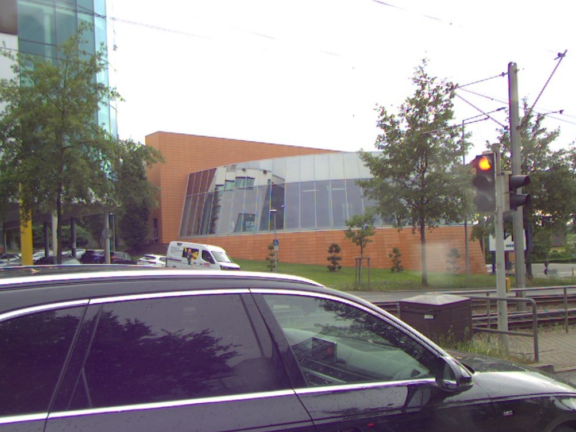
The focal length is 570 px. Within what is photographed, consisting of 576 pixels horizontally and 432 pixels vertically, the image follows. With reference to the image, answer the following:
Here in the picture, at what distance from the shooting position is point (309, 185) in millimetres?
67011

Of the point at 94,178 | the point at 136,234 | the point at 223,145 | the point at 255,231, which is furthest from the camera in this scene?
the point at 223,145

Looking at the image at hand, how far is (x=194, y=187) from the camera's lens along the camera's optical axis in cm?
6554

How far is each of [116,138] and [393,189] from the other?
18972 millimetres

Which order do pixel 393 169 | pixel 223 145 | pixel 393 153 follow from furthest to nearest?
pixel 223 145 > pixel 393 153 > pixel 393 169

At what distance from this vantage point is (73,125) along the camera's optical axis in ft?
73.0

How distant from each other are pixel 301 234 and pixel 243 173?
908 cm

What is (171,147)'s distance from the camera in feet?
208

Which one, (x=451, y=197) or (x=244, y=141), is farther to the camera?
(x=244, y=141)

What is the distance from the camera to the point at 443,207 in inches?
1420

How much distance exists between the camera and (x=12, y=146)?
2246 cm

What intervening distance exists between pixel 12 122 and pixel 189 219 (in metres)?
42.3

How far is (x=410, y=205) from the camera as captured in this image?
41.0 metres

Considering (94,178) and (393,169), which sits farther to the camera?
(393,169)

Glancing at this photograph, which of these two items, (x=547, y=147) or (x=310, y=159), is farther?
(x=310, y=159)

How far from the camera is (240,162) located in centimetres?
5870

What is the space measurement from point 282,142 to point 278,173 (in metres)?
20.3

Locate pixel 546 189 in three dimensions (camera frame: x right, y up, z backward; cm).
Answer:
(1866, 177, -4474)

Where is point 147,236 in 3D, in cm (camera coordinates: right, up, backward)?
(-1611, -220, -6305)

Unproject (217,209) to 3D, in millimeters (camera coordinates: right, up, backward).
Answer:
(-7407, 603, -58781)

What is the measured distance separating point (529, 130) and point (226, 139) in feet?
113

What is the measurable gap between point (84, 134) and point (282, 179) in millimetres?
34049

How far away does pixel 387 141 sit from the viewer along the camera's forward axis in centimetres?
3744
